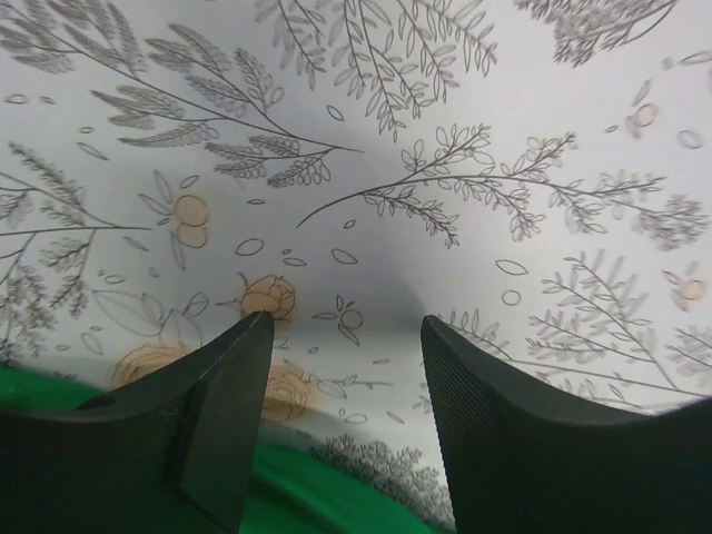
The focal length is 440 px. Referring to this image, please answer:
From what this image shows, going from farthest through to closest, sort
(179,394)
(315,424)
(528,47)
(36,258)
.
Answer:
(315,424) > (36,258) > (528,47) > (179,394)

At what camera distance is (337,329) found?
154 mm

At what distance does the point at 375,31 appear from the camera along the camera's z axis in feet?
0.39

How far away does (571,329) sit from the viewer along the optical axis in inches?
6.03

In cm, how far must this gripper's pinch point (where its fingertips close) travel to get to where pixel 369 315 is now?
1.0

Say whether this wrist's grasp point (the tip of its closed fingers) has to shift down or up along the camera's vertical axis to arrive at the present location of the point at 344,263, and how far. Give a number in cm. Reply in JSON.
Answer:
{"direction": "up", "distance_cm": 2.1}

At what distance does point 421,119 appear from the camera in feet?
0.41

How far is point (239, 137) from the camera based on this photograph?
12.9 cm

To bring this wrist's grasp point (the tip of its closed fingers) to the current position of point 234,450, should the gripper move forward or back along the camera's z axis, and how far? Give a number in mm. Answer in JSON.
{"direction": "back", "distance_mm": 46}

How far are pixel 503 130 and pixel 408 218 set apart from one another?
0.04 metres

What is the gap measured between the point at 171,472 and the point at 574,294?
5.28 inches

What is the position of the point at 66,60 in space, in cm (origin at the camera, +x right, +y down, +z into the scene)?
(-7.9, -5.9, 12.1)

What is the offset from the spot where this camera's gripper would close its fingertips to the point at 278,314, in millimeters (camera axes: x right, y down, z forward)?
(-22, -3, 2)

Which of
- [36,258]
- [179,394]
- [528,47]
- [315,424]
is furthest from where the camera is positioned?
[315,424]

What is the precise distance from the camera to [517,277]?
0.14 m

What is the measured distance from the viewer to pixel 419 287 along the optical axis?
0.15m

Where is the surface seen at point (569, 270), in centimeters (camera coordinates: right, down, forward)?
(7.4, 0.0, 14.5)

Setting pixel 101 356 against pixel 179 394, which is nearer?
pixel 179 394

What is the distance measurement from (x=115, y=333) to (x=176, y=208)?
54mm

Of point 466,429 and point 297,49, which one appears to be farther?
point 297,49

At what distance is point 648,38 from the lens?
0.387 ft

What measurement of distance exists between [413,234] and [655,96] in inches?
3.12

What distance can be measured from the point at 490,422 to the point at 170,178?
0.367 ft

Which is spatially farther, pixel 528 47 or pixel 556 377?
pixel 556 377

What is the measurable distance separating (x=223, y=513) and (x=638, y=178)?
14.7 cm

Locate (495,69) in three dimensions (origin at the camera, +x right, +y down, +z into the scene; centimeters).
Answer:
(4.2, -5.6, 12.1)

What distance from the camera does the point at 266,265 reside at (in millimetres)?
144
